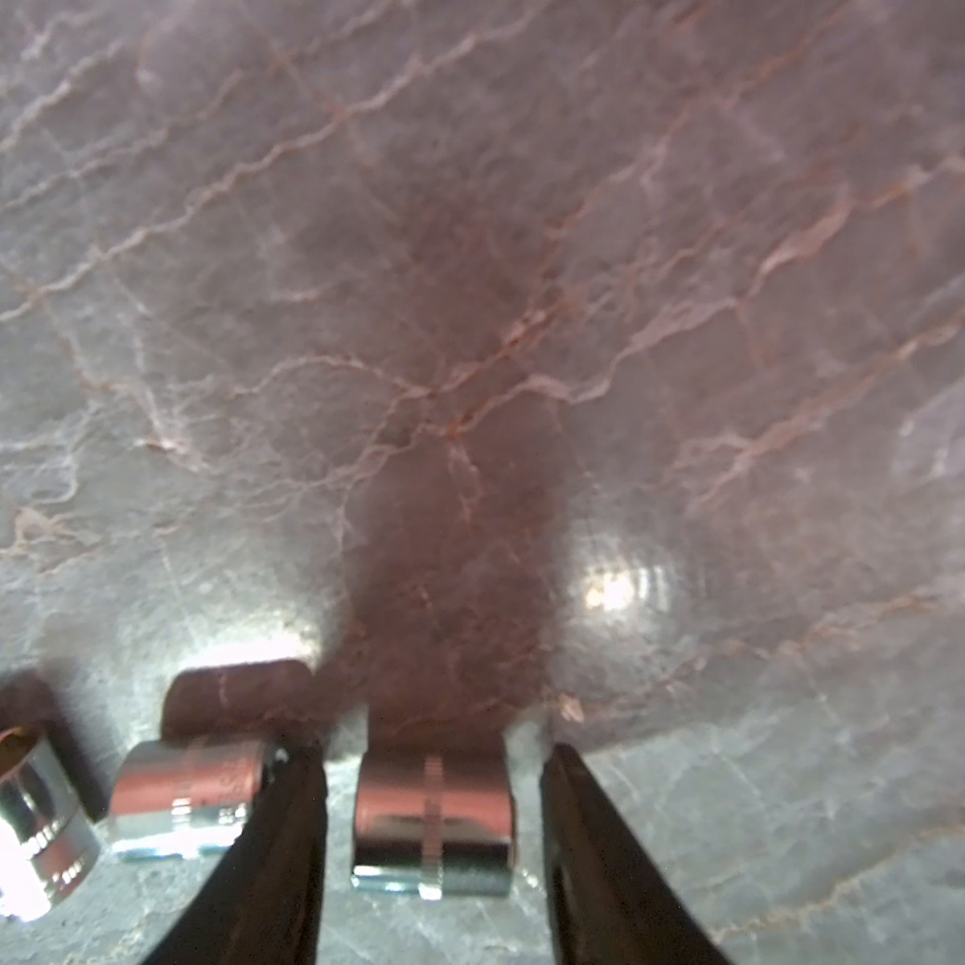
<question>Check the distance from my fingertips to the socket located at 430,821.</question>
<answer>1.0 centimeters from the fingertips.</answer>
